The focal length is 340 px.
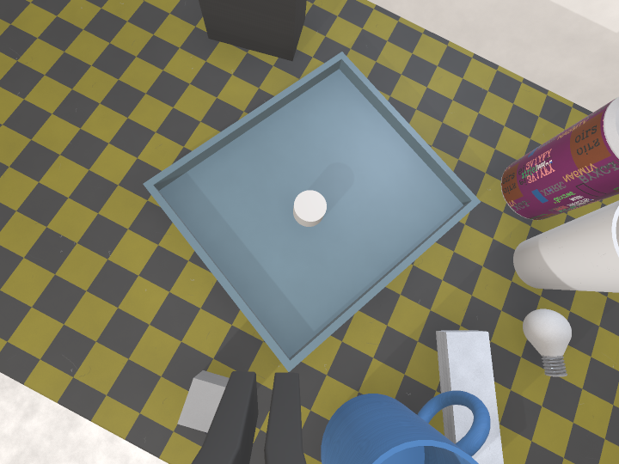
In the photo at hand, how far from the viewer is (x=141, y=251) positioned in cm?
30.5

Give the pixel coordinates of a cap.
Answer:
(309,208)

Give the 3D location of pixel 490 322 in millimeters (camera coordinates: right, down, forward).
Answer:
(170, 85, 318)

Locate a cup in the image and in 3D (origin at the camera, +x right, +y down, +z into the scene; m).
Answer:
(573, 254), at (0.201, 0.017, 0.257)

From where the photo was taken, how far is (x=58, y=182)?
0.312 metres

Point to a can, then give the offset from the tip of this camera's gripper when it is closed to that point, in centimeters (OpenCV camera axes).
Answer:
[567, 168], offset (21.9, -10.2, 16.0)

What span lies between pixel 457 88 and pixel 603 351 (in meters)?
0.300

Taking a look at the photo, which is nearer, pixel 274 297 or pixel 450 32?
pixel 274 297

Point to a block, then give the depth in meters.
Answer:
(203, 400), 0.253 meters

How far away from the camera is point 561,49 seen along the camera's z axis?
0.596 meters

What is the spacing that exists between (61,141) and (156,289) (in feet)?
0.561

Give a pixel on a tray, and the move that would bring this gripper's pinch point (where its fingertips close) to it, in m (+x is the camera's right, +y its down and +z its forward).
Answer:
[358,184], offset (0.062, -0.099, 0.227)

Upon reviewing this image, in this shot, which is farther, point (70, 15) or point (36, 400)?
point (36, 400)

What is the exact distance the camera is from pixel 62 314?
0.287 metres

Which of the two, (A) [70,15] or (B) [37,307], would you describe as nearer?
(B) [37,307]

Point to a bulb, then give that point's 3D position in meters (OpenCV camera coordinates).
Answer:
[548, 338], at (0.204, 0.091, 0.288)

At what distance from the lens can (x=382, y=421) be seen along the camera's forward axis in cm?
22.7

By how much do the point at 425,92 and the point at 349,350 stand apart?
0.282 metres

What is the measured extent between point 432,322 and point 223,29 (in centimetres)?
35.2

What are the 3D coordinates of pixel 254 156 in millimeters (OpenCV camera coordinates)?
(-54, -74, 331)

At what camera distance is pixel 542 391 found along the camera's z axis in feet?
1.012

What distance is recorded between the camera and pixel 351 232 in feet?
1.059

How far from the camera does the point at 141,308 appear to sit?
0.965ft
